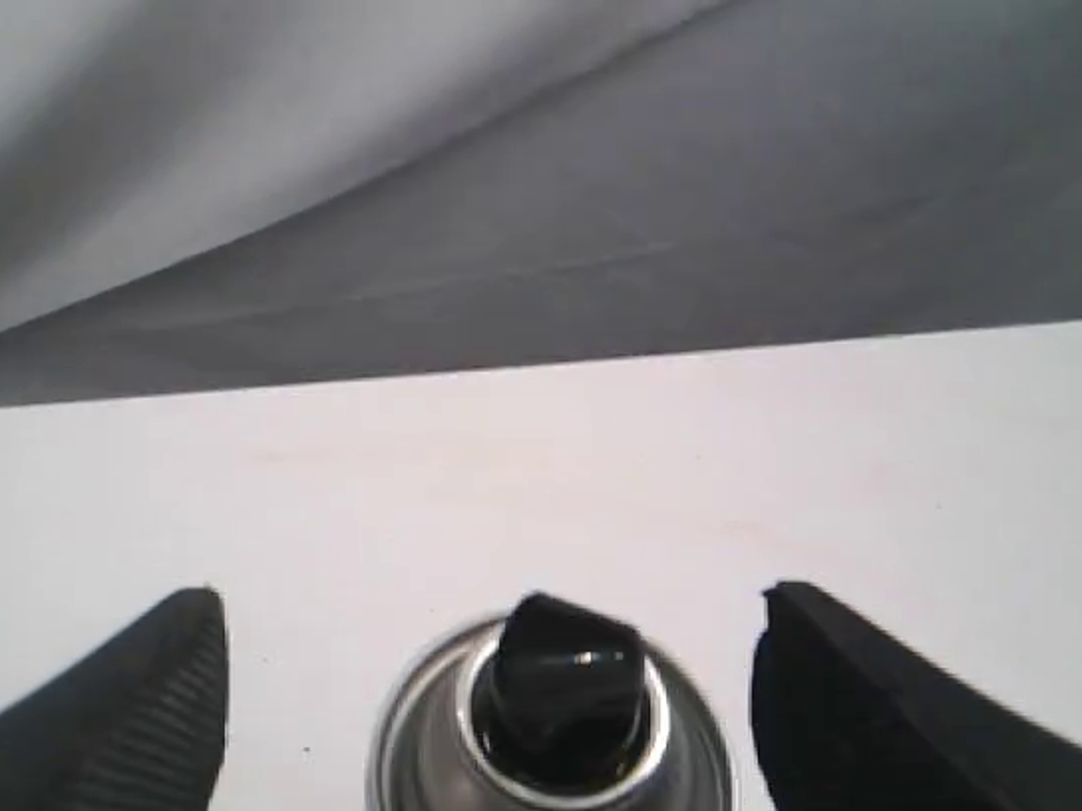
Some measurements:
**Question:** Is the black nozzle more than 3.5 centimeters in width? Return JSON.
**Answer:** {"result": false}

